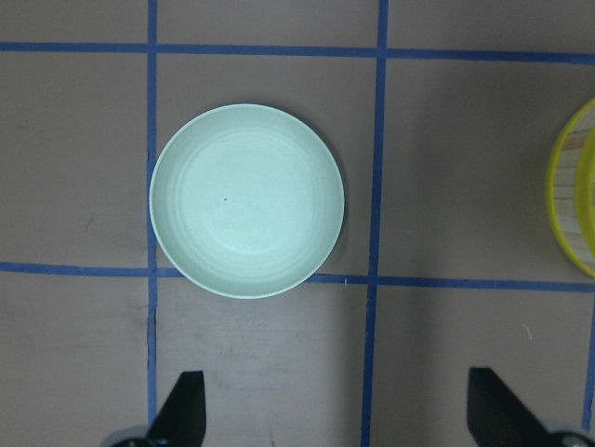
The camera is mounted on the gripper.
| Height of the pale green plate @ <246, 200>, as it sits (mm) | 22 |
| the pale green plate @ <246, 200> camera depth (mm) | 461 |
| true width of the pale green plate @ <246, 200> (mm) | 199 |
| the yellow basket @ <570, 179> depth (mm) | 407 |
